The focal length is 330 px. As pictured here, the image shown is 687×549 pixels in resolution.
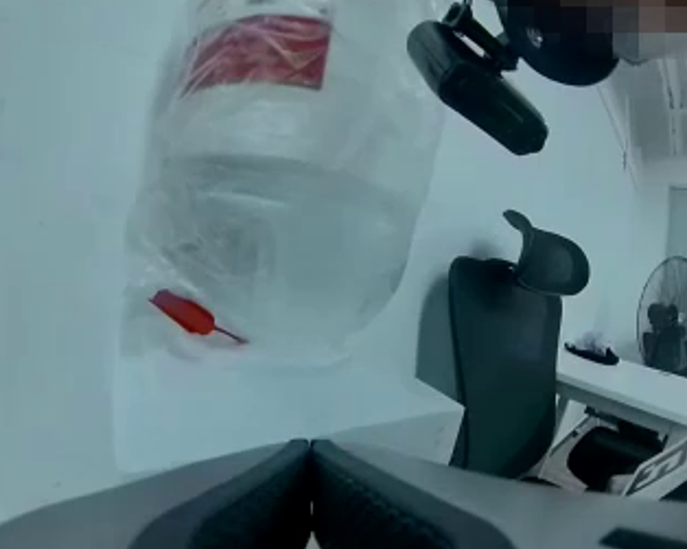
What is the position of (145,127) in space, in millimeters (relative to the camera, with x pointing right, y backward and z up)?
(-217, -310, 167)

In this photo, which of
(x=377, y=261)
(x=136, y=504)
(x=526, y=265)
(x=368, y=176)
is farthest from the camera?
(x=526, y=265)

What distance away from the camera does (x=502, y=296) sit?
0.689m

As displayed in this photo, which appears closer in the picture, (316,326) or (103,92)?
(316,326)

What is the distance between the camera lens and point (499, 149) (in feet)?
2.541

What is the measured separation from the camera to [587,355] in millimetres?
1172

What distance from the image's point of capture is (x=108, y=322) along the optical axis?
31.3 centimetres

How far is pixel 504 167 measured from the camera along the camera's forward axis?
0.798 m

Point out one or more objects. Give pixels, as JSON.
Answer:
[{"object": "white desk", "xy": [626, 377]}, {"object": "standing fan", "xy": [672, 311]}]

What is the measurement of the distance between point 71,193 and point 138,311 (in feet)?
0.500

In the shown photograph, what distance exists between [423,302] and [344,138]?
1.632ft

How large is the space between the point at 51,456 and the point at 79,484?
2.25 inches

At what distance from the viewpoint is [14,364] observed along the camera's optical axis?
0.818ft

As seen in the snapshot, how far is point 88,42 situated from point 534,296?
0.966 meters

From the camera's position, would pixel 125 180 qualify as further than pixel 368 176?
Yes

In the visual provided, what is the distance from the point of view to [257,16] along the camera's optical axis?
0.584 feet

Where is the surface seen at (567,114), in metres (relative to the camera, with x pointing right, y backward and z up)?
(0.884, -1.105, 0.618)

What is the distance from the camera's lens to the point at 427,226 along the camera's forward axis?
62.7 centimetres
